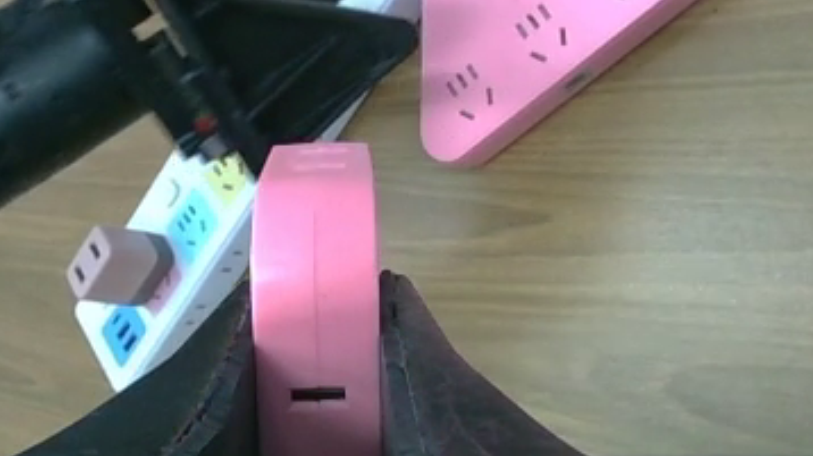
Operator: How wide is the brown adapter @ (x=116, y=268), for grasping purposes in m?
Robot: approx. 0.053 m
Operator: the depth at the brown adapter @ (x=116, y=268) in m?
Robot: approx. 0.500 m
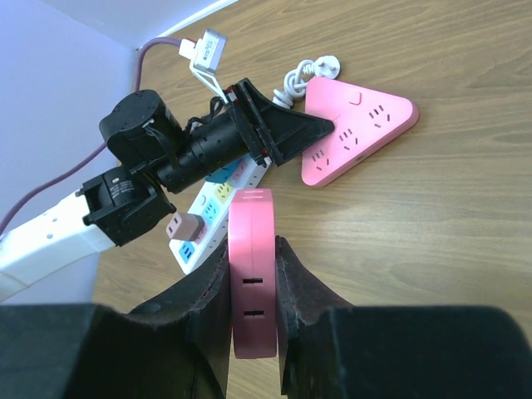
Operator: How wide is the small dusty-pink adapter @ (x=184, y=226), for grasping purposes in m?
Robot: approx. 0.052 m
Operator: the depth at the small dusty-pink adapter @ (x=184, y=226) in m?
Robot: approx. 0.503 m
